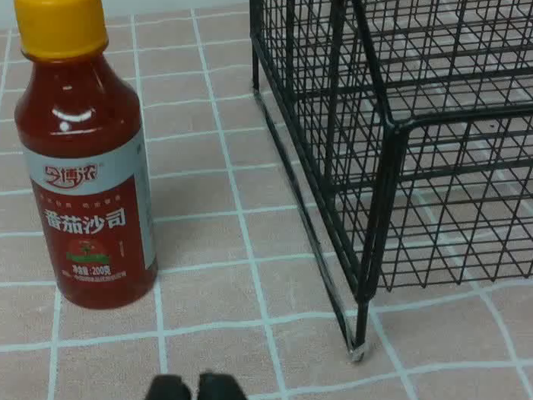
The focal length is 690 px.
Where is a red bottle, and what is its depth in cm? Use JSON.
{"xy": [79, 113], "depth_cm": 25.4}
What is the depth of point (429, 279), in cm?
32.3
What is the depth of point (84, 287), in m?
0.309
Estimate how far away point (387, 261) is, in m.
0.326
